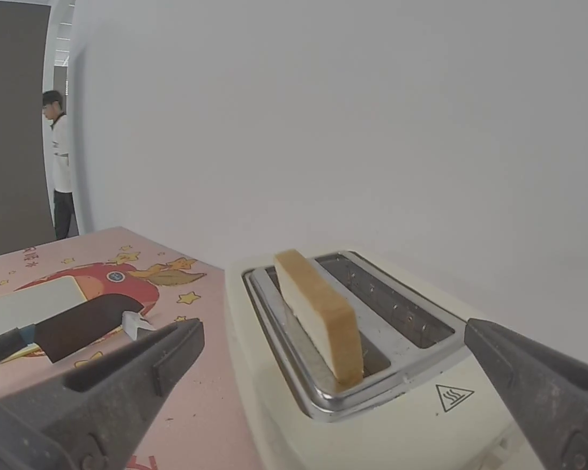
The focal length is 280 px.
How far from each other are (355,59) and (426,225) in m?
0.215

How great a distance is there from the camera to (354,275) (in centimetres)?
20.1

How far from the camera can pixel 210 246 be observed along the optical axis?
54.2 centimetres

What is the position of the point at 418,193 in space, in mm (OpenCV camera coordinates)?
(137, -44, 285)

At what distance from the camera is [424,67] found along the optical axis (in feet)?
0.782

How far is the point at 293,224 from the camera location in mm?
399

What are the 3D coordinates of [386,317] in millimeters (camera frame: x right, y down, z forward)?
(51, 48, 151)

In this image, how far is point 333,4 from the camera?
0.914 feet

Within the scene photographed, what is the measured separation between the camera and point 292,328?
0.484ft

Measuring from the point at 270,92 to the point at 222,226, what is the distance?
24.9cm

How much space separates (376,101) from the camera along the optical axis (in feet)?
0.920

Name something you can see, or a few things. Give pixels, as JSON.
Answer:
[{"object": "cream toaster", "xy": [379, 430]}]

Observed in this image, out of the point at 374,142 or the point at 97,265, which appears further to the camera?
the point at 97,265

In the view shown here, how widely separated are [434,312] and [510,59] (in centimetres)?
25.3

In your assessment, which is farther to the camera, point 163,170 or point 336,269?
point 163,170

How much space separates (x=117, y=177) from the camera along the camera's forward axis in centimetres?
79.3

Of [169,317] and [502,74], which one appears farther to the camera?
[169,317]

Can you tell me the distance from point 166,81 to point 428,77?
54.7 cm
